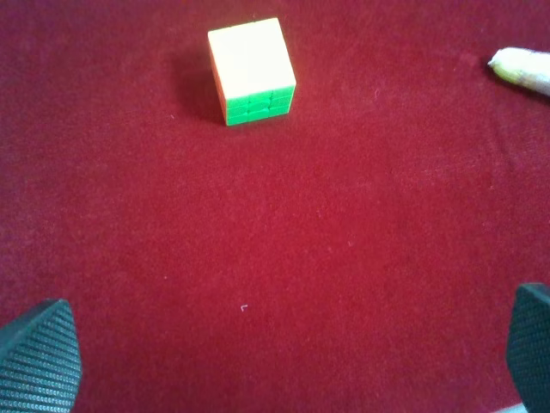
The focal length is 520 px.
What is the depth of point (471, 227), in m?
0.447
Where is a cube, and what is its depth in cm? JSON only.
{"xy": [254, 77], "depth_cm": 39.7}
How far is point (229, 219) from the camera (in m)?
0.429
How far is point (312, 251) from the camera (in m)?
0.429
